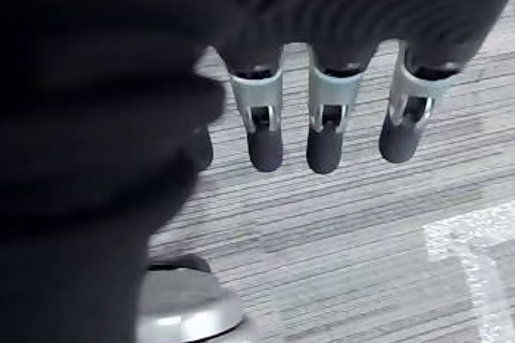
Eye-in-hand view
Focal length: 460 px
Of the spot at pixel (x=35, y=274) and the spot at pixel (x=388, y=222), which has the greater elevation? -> the spot at pixel (x=35, y=274)
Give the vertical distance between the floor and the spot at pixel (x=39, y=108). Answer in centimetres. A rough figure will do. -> 54 centimeters
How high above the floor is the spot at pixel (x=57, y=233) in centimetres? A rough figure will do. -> 53 centimeters
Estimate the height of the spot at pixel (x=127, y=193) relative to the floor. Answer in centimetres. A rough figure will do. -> 52 centimeters
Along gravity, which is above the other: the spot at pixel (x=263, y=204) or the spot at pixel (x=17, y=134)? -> the spot at pixel (x=17, y=134)
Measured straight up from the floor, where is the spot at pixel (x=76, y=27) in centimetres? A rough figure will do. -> 55 centimeters
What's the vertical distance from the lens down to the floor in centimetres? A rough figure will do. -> 60 centimeters
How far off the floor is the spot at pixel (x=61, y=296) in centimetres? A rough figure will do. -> 52 centimeters
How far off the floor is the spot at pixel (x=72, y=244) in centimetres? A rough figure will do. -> 52 centimeters
